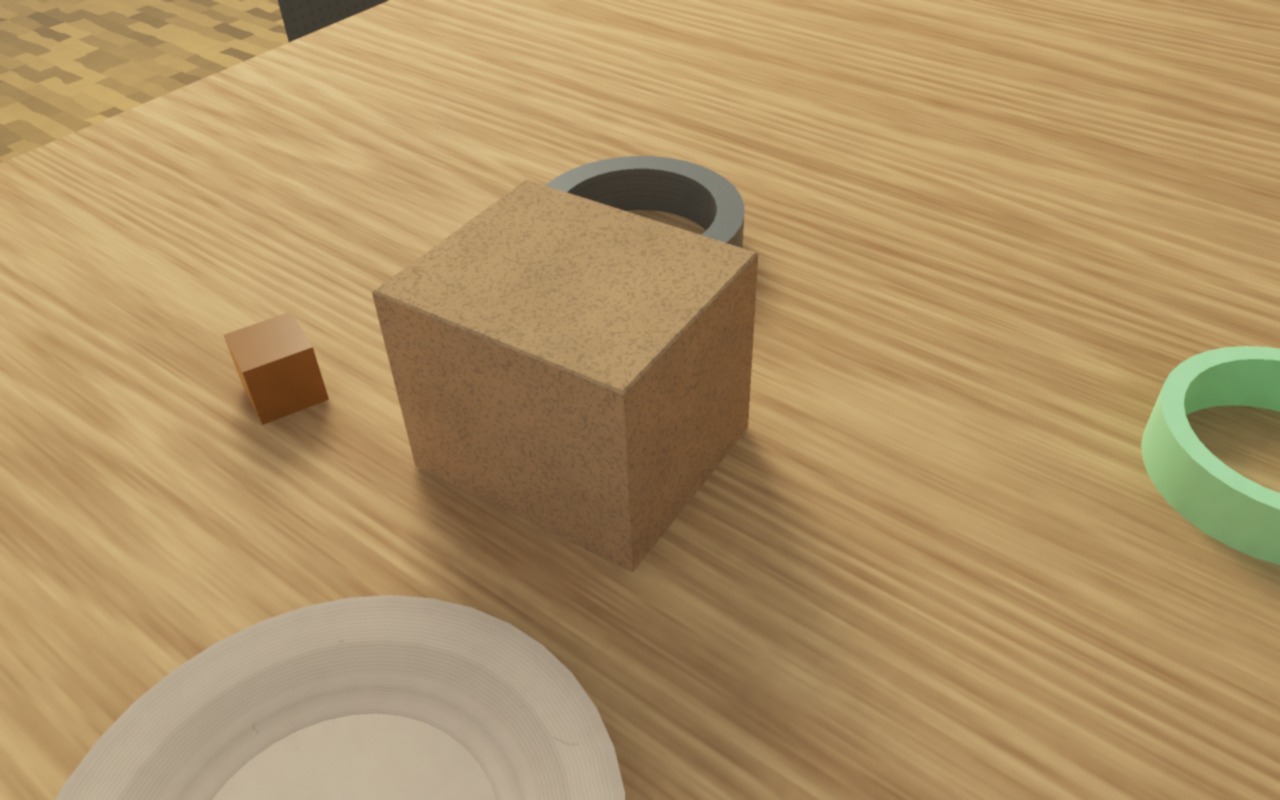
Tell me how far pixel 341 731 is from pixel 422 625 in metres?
0.038

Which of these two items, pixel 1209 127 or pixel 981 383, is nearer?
pixel 981 383

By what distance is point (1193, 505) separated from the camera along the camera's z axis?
0.357 m

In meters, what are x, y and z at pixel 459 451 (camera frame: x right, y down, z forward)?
(-0.065, 0.019, 0.367)

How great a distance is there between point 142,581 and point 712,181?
0.306 metres

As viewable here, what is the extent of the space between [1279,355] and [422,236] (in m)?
0.381

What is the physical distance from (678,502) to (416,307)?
0.115m

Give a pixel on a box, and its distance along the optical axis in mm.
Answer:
(574, 364), 305 mm

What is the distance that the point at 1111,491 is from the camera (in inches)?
14.70

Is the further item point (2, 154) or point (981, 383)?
point (2, 154)

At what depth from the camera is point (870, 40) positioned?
26.64 inches

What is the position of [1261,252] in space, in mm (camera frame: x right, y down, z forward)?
(295, -70, 483)

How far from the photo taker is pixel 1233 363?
0.390 meters

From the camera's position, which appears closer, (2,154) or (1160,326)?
(1160,326)

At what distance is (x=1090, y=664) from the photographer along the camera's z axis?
1.049ft

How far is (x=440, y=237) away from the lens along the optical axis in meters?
0.513

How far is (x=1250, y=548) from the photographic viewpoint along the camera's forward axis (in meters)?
0.348

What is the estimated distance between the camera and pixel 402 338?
1.126 feet
